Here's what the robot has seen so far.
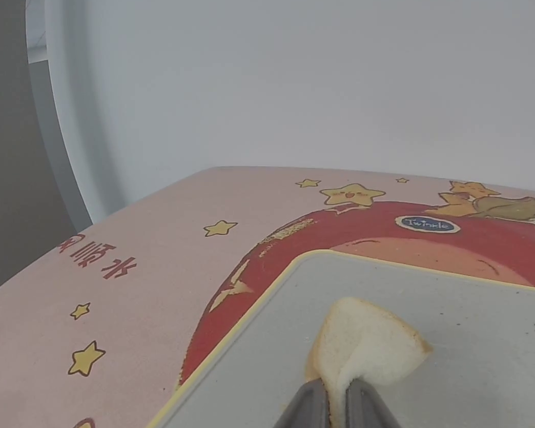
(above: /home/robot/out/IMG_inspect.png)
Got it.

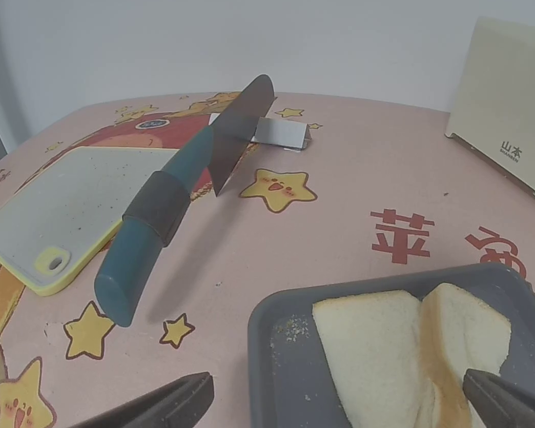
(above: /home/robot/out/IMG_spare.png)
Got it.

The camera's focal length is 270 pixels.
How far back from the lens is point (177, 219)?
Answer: Estimated at 148 millimetres.
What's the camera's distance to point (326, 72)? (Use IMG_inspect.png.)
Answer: Depth: 454 millimetres.
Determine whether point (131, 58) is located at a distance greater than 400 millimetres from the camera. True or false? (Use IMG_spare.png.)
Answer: true
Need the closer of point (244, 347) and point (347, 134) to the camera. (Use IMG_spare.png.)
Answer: Going with point (244, 347).
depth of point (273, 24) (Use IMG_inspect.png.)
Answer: 469 millimetres.
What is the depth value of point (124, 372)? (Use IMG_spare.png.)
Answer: About 126 millimetres.
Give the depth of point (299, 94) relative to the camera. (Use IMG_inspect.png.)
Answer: Its depth is about 506 millimetres.
